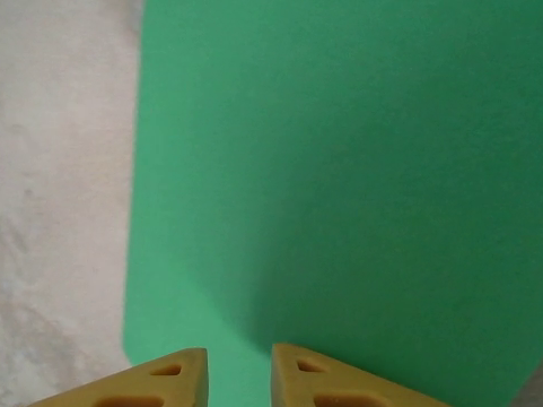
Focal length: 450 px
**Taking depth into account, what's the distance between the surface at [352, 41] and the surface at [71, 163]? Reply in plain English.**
The segment joining the surface at [352, 41] and the surface at [71, 163] has a length of 3.9in.

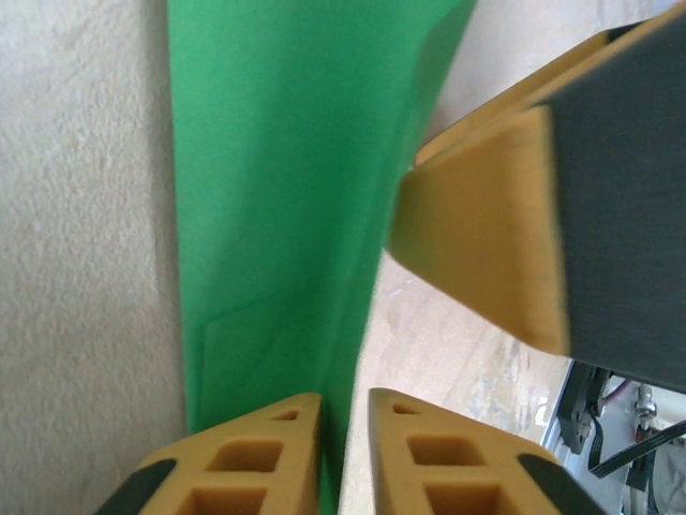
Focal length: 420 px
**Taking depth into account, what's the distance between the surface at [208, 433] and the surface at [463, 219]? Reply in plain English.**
The segment joining the surface at [208, 433] and the surface at [463, 219] has a length of 2.2in.

